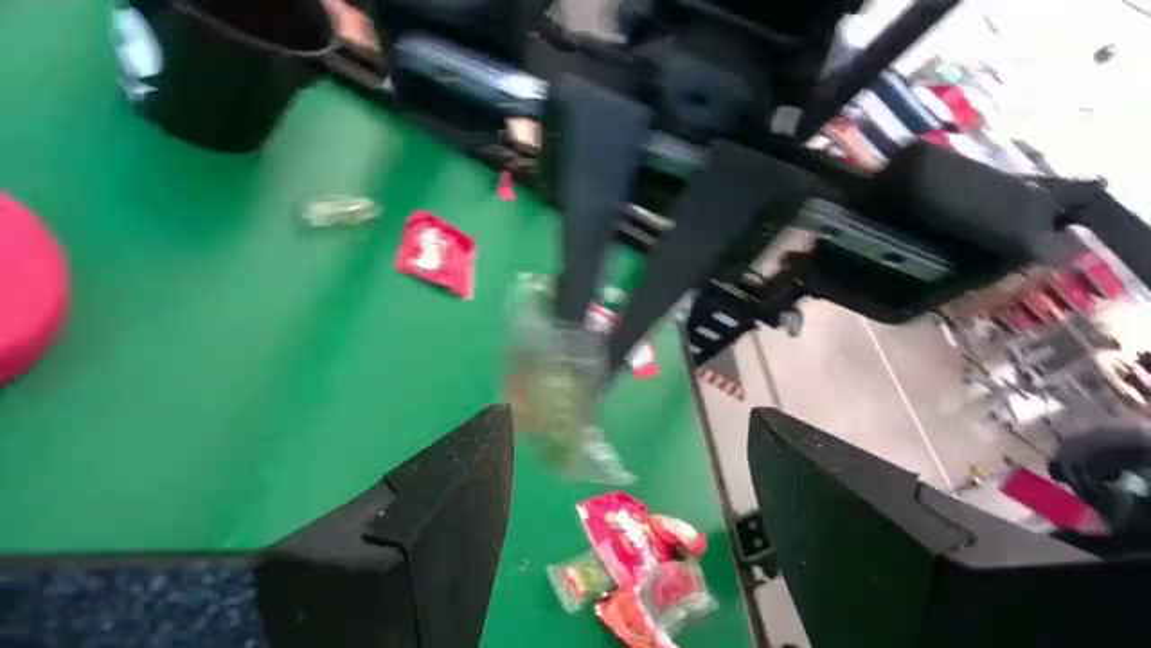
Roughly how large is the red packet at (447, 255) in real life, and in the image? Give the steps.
True size ≈ 7.1 cm
Endpoints: (403, 237), (473, 266)
Size in pixels = √((473 − 403)² + (266 − 237)²) = 76 px
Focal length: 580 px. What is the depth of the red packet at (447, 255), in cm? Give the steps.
Distance from the camera = focal length × true size ÷ size in pixels = 580 × 7.1 ÷ 76 = 54.2 cm
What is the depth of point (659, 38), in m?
0.150
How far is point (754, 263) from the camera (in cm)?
17.0
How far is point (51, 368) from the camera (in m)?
0.310
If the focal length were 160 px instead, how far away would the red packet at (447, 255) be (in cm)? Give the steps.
Distance from the camera = focal length × true size ÷ size in pixels = 160 × 7.1 ÷ 76 = 14.9 cm
